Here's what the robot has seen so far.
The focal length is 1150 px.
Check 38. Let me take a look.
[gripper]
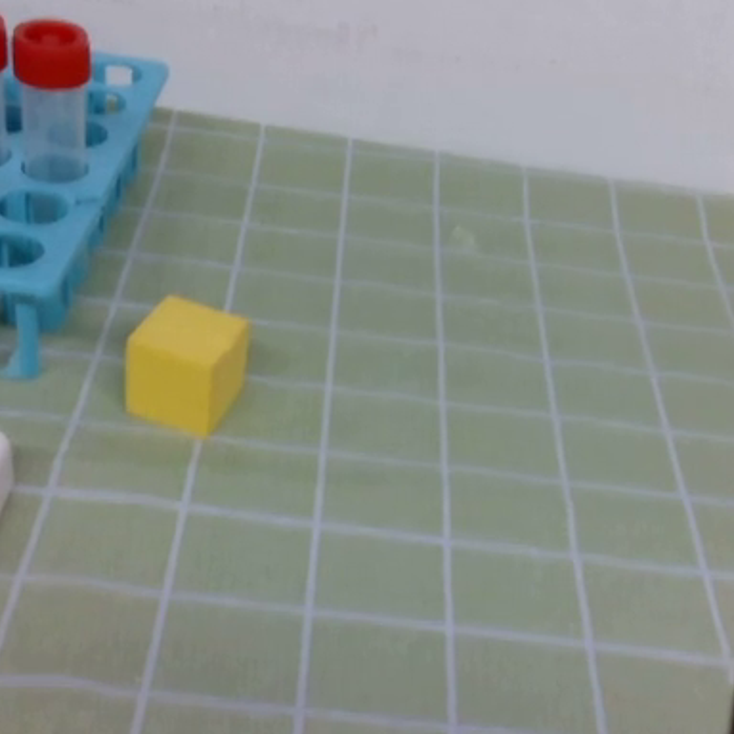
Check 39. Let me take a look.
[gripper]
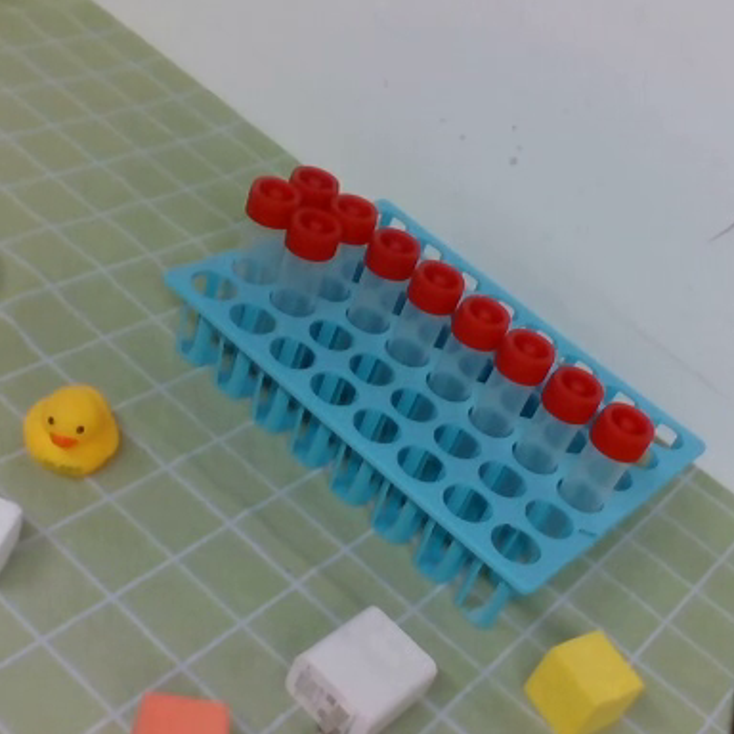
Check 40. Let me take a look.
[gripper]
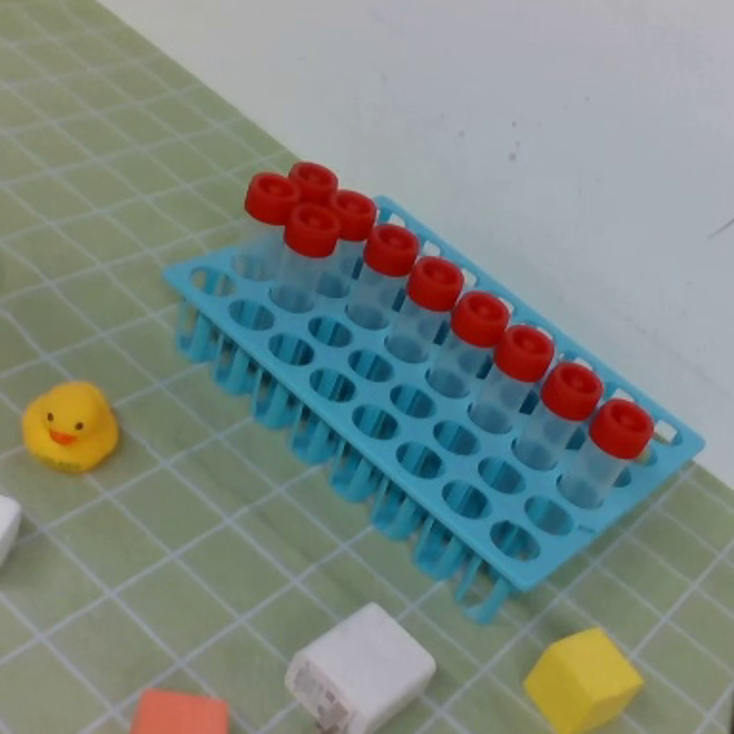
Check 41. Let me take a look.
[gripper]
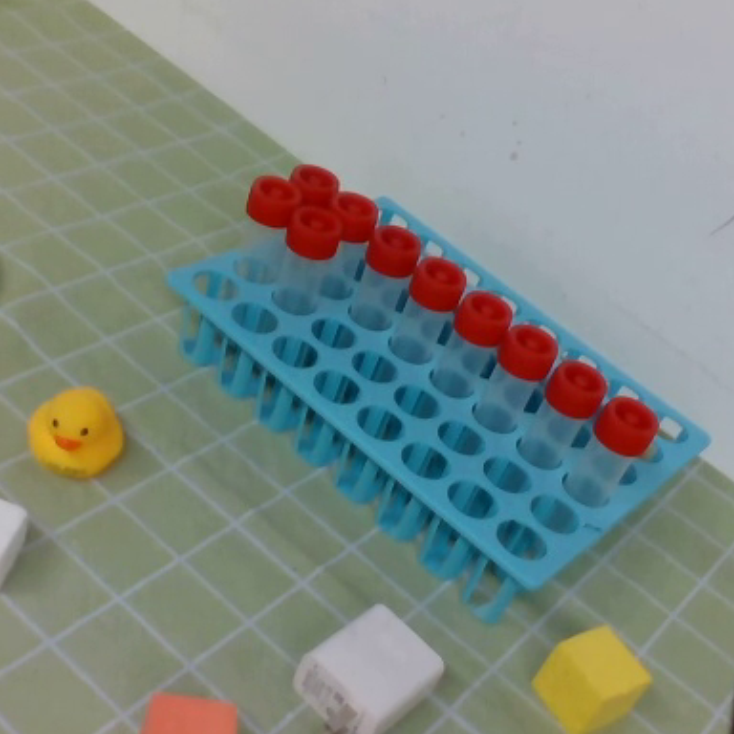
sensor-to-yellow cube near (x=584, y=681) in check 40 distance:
21.4 inches
